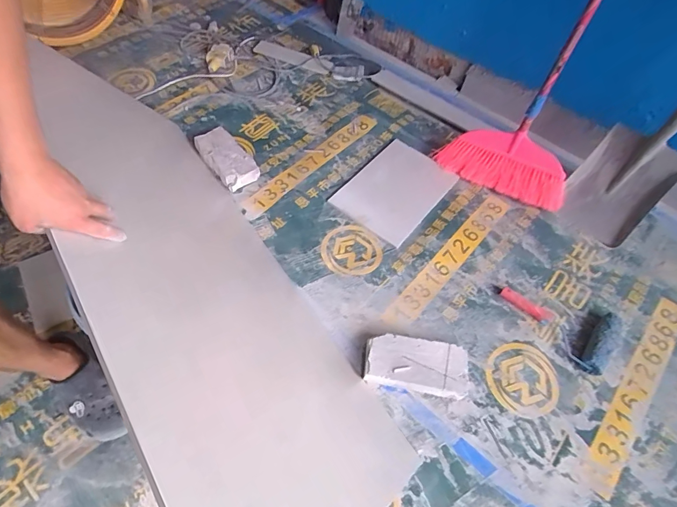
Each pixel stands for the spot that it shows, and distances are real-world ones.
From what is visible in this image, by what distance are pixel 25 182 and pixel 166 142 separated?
0.772m

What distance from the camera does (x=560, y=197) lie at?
1155 millimetres

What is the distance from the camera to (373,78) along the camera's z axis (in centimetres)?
140.9

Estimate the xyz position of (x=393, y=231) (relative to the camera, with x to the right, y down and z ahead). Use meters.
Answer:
(0.145, -0.059, 1.115)

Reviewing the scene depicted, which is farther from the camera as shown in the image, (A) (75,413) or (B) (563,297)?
(B) (563,297)

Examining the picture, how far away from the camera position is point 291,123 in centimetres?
130.9

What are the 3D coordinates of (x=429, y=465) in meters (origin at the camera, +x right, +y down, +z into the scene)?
(0.180, 0.423, 0.835)

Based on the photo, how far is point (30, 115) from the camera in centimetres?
41.1

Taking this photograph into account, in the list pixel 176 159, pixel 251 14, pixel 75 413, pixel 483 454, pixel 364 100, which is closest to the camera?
pixel 75 413

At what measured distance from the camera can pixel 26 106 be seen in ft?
1.320

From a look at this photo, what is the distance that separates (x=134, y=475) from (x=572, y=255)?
117.3 cm

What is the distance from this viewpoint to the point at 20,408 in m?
0.785

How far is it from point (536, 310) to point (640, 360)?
26.0cm

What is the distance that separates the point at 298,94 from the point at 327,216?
0.498 metres

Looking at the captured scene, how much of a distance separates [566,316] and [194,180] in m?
1.036

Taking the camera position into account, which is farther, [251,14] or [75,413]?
[251,14]

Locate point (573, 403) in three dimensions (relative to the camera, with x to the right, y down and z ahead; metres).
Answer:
(0.517, 0.333, 0.952)

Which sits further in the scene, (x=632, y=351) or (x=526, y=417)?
(x=632, y=351)

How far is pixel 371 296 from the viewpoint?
3.314ft

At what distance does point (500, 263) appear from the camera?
1.105 metres

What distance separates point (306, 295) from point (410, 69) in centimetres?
95.6

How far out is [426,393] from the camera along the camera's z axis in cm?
90.3

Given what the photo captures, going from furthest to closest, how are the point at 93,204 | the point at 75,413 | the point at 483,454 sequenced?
the point at 483,454 > the point at 75,413 > the point at 93,204
